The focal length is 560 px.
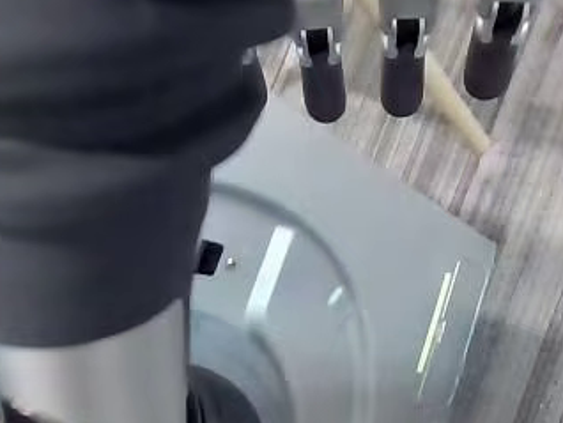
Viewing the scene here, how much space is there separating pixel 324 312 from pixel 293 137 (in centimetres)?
11.7

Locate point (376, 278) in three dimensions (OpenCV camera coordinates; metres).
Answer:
(0.068, 0.048, 0.394)

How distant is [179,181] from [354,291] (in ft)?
1.069

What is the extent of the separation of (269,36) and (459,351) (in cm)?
54.1

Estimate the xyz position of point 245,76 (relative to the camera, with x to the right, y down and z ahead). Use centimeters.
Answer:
(-0.4, -1.5, 6.3)

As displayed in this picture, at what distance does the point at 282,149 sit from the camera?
305mm

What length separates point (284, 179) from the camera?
309 mm

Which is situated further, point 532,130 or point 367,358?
point 532,130

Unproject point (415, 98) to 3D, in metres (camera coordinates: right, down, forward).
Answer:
(0.045, -0.038, 0.184)

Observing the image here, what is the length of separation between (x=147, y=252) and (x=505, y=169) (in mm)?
634

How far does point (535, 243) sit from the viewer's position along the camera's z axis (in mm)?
590

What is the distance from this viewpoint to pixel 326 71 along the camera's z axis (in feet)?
0.554

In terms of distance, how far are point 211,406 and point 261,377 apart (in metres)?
0.037

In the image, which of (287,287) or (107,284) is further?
(287,287)

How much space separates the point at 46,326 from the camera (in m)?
0.064

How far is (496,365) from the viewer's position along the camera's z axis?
1.894ft

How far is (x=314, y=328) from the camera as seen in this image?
35.1 cm

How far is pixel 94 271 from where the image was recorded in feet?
0.202

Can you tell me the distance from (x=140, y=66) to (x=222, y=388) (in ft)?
0.897

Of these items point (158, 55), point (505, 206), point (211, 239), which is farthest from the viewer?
point (505, 206)

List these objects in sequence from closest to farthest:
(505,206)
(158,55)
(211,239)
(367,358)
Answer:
(158,55) < (211,239) < (367,358) < (505,206)

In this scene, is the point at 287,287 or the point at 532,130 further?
the point at 532,130

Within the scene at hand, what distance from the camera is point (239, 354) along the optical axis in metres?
0.310
